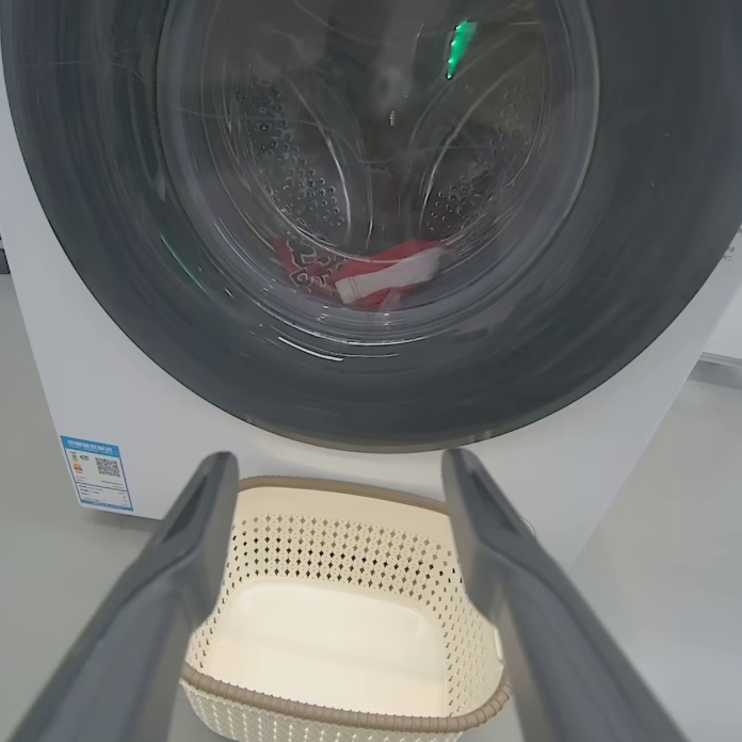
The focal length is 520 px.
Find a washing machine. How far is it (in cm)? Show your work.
Position in the image: (376, 214)
Edges: (14, 280), (736, 280)
Span in the image = 736 − 14 = 722 px
Physical span ≈ 48.6 cm
Depth = focal length × physical span / span in the image = 520 × 48.6 / 722 = 35.0 cm
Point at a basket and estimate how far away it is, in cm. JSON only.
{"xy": [343, 657], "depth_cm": 45.9}
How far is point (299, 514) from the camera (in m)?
0.470
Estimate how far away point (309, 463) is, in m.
0.448
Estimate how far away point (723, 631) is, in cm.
52.2
